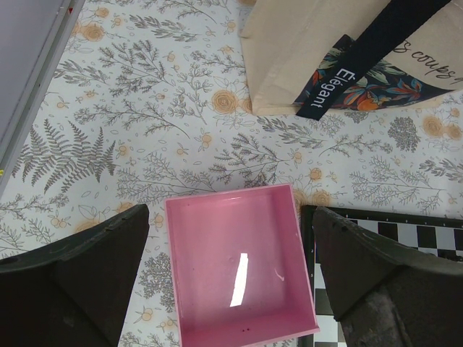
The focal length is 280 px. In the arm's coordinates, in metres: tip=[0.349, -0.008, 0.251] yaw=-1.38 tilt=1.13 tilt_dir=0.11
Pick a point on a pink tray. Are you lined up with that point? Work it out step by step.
Pink tray: at (243, 294)
Going straight down, the gripper lands at: (202, 234)
Error right in the picture ≈ 0.056 m
Error up in the picture ≈ -0.076 m
Picture right, in the arm's axes = (cos(yaw), sin(yaw)) = (cos(-1.38), sin(-1.38)) = (0.190, -0.982)
Picture up, in the arm's axes = (-sin(yaw), cos(yaw)) = (0.982, 0.190)
Move = error right · picture right + error up · picture up = 0.056 · (0.190, -0.982) + (-0.076) · (0.982, 0.190) = (-0.064, -0.069) m
New position = tip + move = (0.349, -0.008) + (-0.064, -0.069) = (0.285, -0.077) m
Distance to move = √((-0.064)² + (-0.069)²) = 0.094 m
Lined up (within 0.02 m)? 0.094 ≥ 0.02, so no
